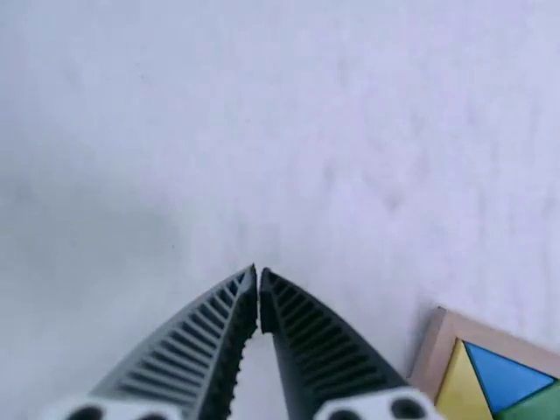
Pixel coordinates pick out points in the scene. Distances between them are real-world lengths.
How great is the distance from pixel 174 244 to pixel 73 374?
0.065 metres

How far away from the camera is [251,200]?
0.174m

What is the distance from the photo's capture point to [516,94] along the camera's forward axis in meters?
0.193

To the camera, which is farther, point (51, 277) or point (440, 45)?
point (440, 45)

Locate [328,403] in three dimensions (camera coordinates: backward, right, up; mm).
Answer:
(-78, 9, -38)

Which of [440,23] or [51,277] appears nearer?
[51,277]

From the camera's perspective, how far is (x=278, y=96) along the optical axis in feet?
0.585

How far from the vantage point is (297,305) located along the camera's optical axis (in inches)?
4.43

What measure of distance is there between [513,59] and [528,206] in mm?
73

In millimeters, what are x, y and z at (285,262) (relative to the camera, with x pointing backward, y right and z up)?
(-174, 2, -23)

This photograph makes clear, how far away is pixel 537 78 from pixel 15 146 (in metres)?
0.241

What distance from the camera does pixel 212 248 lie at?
0.170 m

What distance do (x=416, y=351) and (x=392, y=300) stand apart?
0.083 feet

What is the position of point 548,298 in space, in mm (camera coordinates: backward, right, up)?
(-188, 127, -42)

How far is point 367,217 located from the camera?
0.180 m

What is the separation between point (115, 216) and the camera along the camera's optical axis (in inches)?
6.53

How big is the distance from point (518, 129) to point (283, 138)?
0.377 ft

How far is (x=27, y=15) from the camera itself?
0.166 m

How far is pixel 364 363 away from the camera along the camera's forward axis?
0.089m

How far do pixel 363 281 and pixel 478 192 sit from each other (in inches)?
2.75
